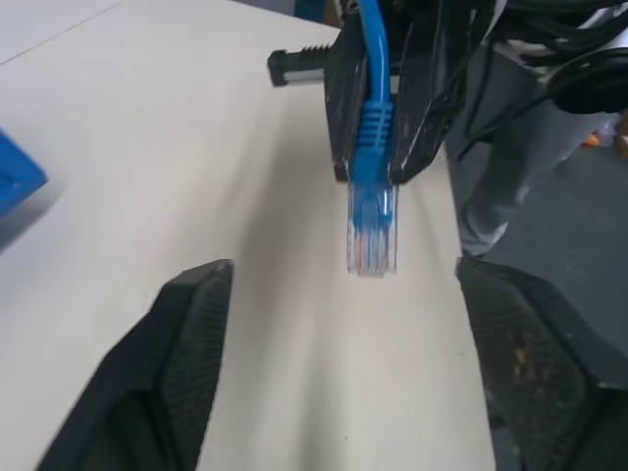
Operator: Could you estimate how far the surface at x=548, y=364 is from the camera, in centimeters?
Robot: 6.3 cm.
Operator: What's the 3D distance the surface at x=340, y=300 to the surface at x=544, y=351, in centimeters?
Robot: 15.8 cm.
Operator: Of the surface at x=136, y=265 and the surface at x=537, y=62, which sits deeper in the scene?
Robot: The surface at x=537, y=62.
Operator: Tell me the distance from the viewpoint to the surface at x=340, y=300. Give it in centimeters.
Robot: 21.9 cm.
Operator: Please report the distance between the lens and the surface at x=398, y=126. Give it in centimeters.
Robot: 9.4 cm.
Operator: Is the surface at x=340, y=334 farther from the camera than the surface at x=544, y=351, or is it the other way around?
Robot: The surface at x=340, y=334.
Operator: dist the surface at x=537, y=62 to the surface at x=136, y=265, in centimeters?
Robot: 28.4 cm.
